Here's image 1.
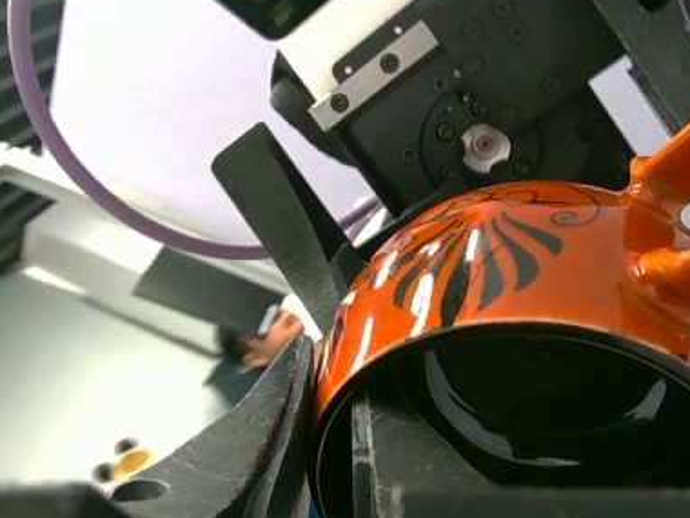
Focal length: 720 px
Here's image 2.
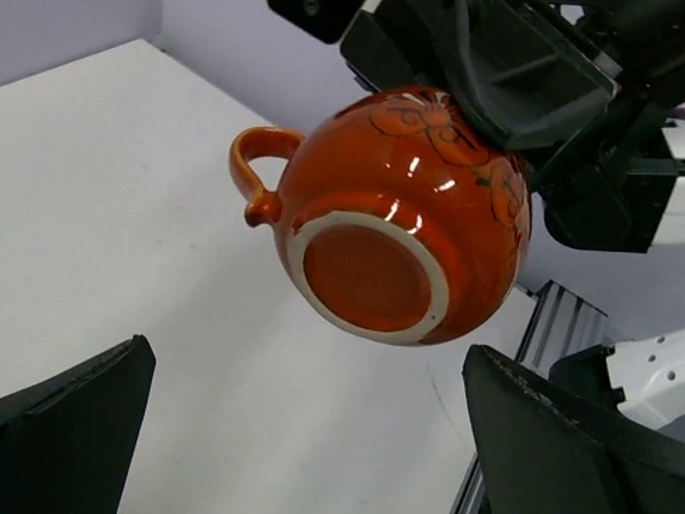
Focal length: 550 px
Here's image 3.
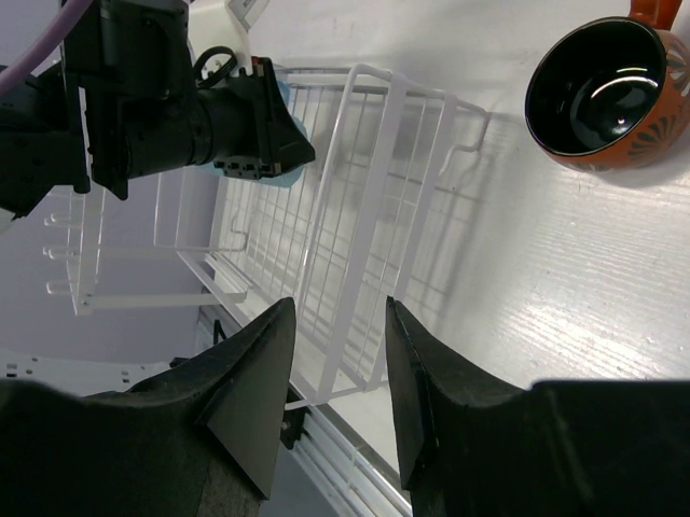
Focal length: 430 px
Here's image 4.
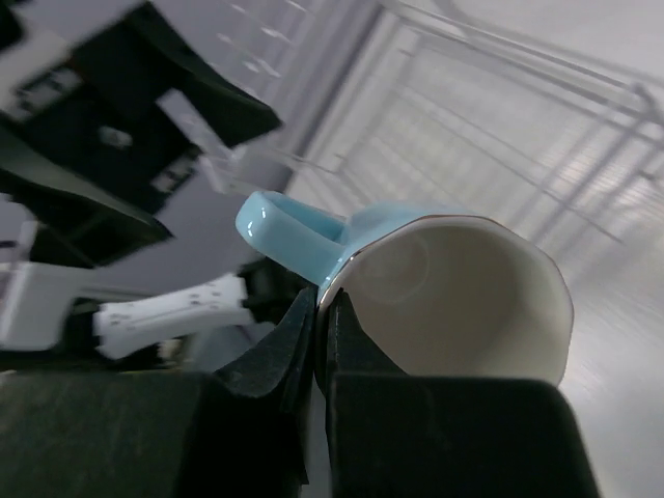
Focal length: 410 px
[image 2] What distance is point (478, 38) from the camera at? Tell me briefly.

About 0.2 metres.

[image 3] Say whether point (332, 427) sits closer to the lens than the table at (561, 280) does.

No

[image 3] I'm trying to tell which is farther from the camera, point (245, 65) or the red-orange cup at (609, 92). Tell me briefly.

point (245, 65)

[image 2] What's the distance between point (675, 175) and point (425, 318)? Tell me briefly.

Best guess: 0.2 metres.

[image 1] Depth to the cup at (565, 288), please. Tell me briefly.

Roughly 0.1 metres from the viewpoint.

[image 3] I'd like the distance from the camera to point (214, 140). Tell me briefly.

Roughly 0.3 metres from the viewpoint.

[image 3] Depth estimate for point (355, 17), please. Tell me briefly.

Maybe 0.5 metres.

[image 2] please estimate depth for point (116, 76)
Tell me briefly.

The camera is 0.8 metres from point (116, 76).

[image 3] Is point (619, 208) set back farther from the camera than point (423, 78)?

No

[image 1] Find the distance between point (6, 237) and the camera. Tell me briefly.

Close to 3.4 metres.

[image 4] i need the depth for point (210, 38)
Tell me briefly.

The depth is 0.6 metres.

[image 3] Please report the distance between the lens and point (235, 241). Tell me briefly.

0.7 metres or so.

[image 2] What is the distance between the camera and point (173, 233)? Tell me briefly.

That's 0.6 metres.

